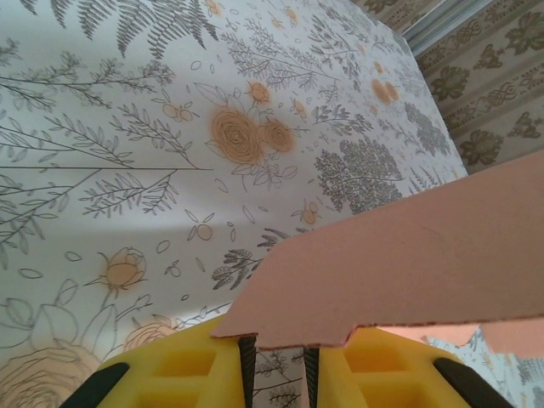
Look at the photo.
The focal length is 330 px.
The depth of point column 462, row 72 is 620 mm.
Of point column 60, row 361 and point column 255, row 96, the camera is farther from point column 255, row 96.
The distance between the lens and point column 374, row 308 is 62 mm.
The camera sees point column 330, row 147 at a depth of 302 mm.
